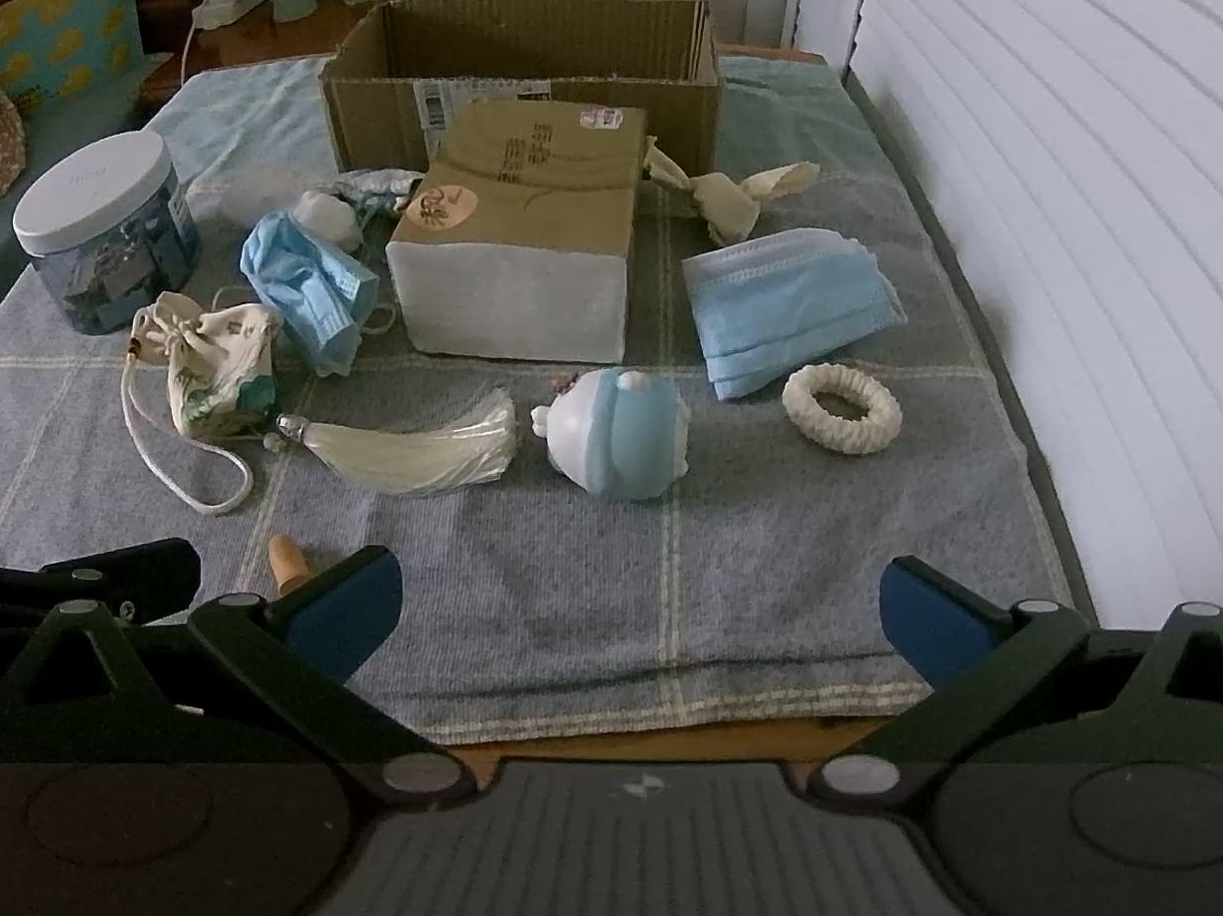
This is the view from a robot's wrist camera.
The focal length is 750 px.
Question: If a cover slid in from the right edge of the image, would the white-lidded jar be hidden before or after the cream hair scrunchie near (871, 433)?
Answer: after

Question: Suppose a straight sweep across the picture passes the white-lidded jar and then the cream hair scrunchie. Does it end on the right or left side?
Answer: right

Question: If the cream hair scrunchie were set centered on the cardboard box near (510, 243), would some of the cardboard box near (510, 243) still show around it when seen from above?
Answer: yes

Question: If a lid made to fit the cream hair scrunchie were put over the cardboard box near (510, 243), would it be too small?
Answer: yes

